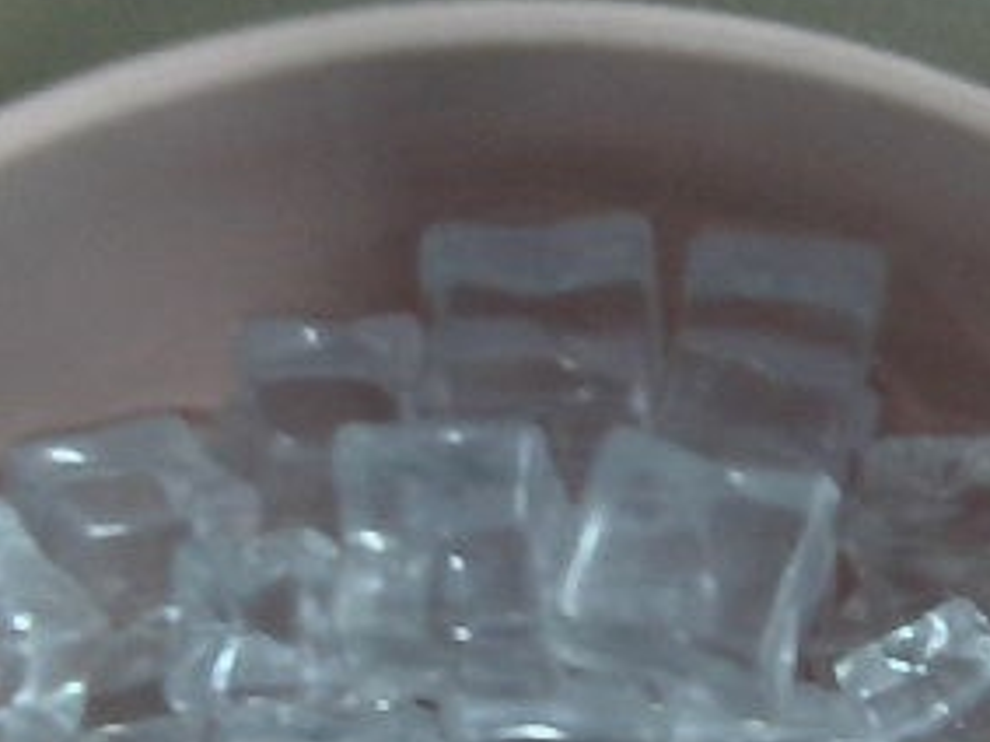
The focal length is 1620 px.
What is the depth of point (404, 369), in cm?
17.2
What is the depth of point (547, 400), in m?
0.17
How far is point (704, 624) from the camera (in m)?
0.16
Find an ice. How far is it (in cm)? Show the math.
Pixel: (701, 565)
Endpoints: (578, 541), (815, 600)
Apparent size = √((815 − 578)² + (600 − 541)²) = 244 px
Actual size ≈ 2.6 cm
Distance from the camera = focal length × actual size ÷ apparent size = 1620 × 2.6 ÷ 244 = 17.3 cm
